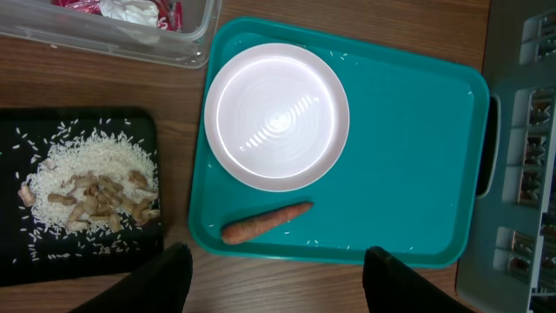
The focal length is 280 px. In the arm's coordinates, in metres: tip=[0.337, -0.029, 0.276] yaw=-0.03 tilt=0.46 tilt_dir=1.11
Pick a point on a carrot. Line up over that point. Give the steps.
Carrot: pixel (241, 230)
Where the gripper would land: (235, 175)
Gap right in the picture ≈ 0.008 m
Gap up in the picture ≈ -0.070 m
Picture right, in the arm's axes = (cos(yaw), sin(yaw)) = (cos(-0.03), sin(-0.03)) = (1.000, -0.030)
Picture up, in the arm's axes = (-sin(yaw), cos(yaw)) = (0.030, 1.000)
Move = gap right * picture right + gap up * picture up = 0.008 * (1.000, -0.030) + (-0.070) * (0.030, 1.000) = (0.006, -0.070) m
Goal = tip + move = (0.337, -0.029) + (0.006, -0.070) = (0.343, -0.099) m
Length of the move = sqrt(0.006^2 + (-0.070)^2) = 0.070 m
Lined up to begin with (within 0.02 m)? 0.070 >= 0.02, so no
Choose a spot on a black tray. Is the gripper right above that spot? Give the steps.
Black tray: pixel (37, 121)
Where the gripper would land: (235, 175)
Gap right in the picture ≈ -0.225 m
Gap up in the picture ≈ 0.064 m
Picture right, in the arm's axes = (cos(yaw), sin(yaw)) = (cos(-0.03), sin(-0.03)) = (1.000, -0.030)
Picture up, in the arm's axes = (-sin(yaw), cos(yaw)) = (0.030, 1.000)
Move = gap right * picture right + gap up * picture up = -0.225 * (1.000, -0.030) + 0.064 * (0.030, 1.000) = (-0.223, 0.071) m
Goal = tip + move = (0.337, -0.029) + (-0.223, 0.071) = (0.114, 0.042) m
Length of the move = sqrt((-0.223)^2 + 0.071^2) = 0.234 m
Lined up (within 0.02 m)? 0.234 >= 0.02, so no
